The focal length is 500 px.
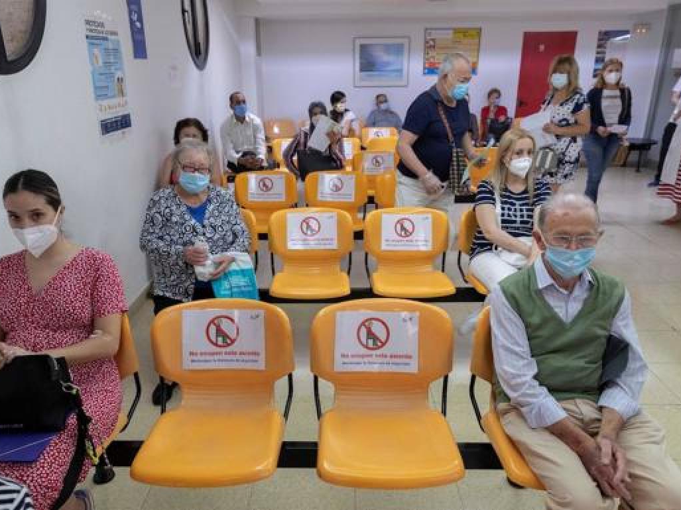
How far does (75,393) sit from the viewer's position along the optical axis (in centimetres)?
146

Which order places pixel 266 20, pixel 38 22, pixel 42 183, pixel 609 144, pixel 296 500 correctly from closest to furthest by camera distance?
pixel 42 183
pixel 296 500
pixel 38 22
pixel 609 144
pixel 266 20

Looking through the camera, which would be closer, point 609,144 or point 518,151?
point 518,151

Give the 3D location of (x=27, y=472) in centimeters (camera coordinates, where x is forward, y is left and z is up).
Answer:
(141, 88, -62)

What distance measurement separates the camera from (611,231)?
5807mm

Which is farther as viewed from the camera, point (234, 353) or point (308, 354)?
point (308, 354)

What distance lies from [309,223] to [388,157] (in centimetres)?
241

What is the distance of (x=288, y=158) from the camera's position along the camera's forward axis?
206 inches

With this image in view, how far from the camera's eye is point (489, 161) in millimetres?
5684

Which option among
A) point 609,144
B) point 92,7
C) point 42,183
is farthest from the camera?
point 609,144

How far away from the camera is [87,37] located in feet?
10.0

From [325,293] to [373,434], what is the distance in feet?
4.03

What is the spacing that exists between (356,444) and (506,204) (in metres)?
1.66

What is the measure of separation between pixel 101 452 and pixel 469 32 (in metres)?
9.90

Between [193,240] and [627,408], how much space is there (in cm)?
200

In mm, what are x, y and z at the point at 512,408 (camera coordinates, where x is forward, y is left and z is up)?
(1771, -598, -537)

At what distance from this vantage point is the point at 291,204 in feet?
14.5

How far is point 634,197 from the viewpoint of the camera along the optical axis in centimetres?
747

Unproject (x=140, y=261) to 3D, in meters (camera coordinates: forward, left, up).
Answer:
(3.87, 1.55, -0.05)

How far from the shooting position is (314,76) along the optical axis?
9874 mm

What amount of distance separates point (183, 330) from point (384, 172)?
3.56 metres

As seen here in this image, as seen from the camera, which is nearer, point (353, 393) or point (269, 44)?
point (353, 393)

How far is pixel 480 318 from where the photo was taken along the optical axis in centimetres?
186
